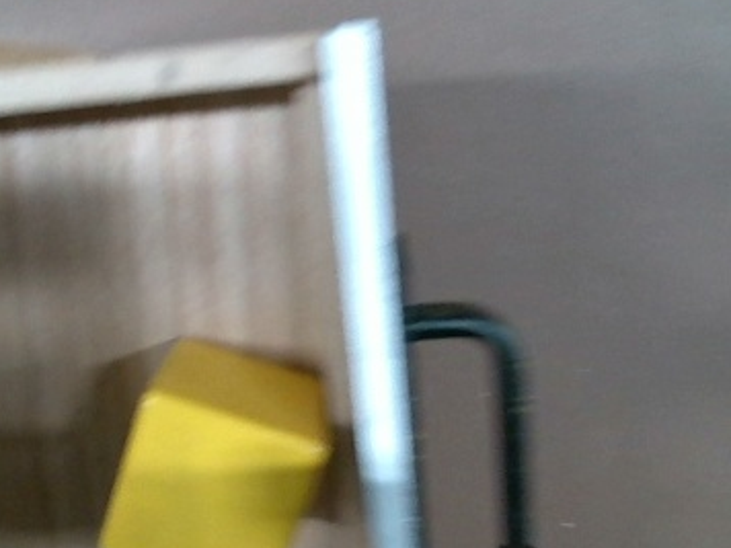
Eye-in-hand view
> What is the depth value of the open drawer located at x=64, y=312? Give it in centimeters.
About 20.4 centimeters.
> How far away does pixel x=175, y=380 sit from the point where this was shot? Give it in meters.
About 0.182 meters.
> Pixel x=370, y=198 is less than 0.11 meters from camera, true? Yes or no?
No.
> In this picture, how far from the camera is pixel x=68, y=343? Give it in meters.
About 0.206 meters.
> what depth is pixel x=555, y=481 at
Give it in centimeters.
About 38.6 centimeters.
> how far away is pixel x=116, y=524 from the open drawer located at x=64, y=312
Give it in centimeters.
About 5.7 centimeters.
